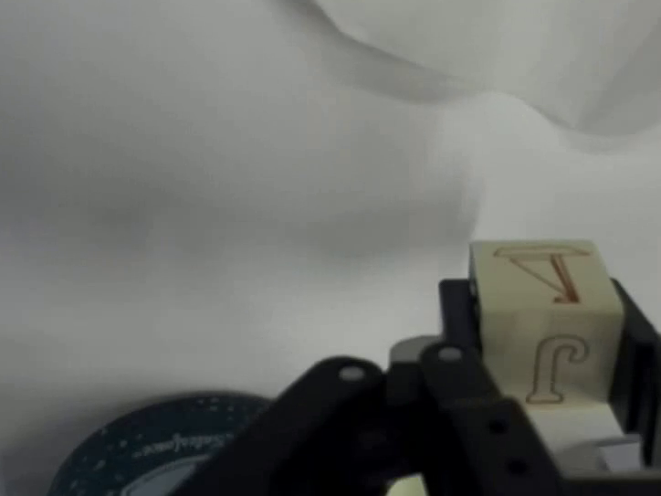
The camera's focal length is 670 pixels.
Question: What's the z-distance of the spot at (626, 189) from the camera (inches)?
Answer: 7.7 inches.

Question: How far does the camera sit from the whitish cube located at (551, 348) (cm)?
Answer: 13.9 centimetres.

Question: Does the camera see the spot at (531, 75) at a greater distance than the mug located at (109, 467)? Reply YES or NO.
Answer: NO.

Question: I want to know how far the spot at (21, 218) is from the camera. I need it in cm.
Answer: 17.5 centimetres.

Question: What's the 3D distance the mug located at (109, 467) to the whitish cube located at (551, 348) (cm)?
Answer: 12.7 centimetres.

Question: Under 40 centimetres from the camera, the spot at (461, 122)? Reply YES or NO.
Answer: YES.

